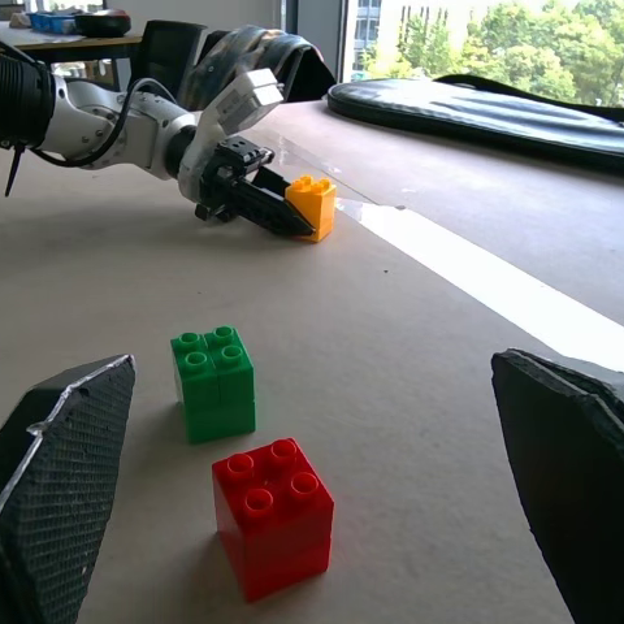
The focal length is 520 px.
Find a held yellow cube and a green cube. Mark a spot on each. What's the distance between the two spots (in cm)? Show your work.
Held yellow cube: pixel (313, 206), depth ≈ 38.7 cm
Green cube: pixel (213, 381), depth ≈ 21.5 cm
Gap across the image ≈ 12.2 cm
Depth gap = 38.7 - 21.5 = 17.2 cm
Straight-line distance = √(gap across the image² + depth gap²) = √(12.2² + 17.2²) = 21.1 cm
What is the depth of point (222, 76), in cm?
102.9
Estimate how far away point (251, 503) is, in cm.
16.0
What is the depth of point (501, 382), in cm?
9.6
